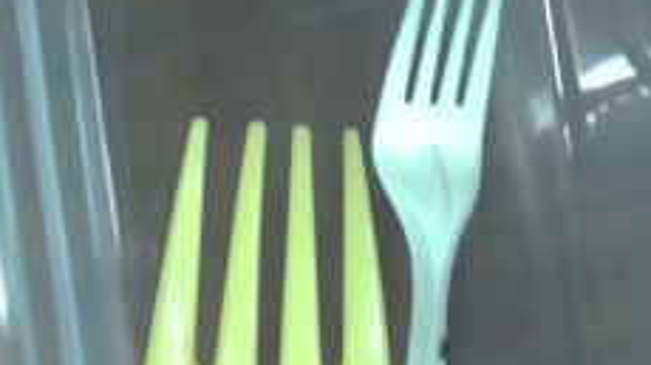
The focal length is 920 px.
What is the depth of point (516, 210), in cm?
22.6
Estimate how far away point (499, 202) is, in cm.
22.6
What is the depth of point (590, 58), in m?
0.229
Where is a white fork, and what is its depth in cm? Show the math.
Pixel: (428, 120)
Endpoints: (387, 188), (474, 198)
Size in the image = √((474 − 387)² + (198 − 188)²) = 88 px
True size ≈ 2.2 cm
Depth = focal length × true size ÷ size in the image = 920 × 2.2 ÷ 88 = 23.0 cm
